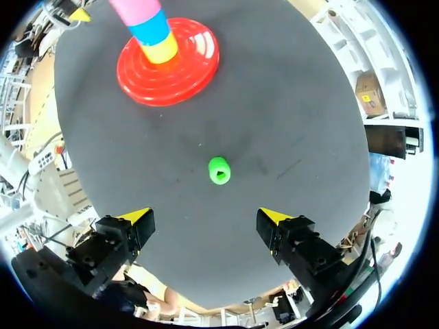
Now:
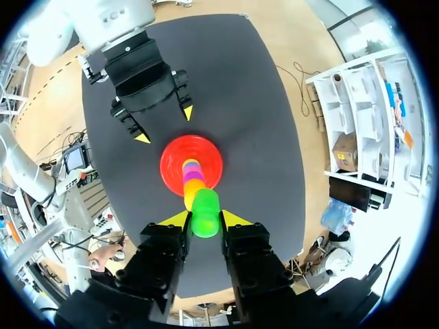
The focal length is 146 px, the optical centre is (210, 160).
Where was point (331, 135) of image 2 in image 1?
[350, 77]
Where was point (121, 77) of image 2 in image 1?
moved
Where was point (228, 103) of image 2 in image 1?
out of view
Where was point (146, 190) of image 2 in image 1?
[102, 120]
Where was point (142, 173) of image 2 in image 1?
[98, 98]
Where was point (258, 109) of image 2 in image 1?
out of view
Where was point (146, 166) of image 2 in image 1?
[102, 85]
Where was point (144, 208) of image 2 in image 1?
[102, 152]
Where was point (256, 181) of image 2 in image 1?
[278, 64]
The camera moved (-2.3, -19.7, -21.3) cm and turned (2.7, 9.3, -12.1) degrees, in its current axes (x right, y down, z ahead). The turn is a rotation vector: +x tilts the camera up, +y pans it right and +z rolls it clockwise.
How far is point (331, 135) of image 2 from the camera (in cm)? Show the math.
Same point in image 1: (350, 77)
Lens distortion: too large to triangulate
Depth by eye ≈ 112.3 cm
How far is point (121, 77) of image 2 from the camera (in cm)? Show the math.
Same point in image 1: it moved, so can't triangulate
Depth by eye ≈ 12.2 cm
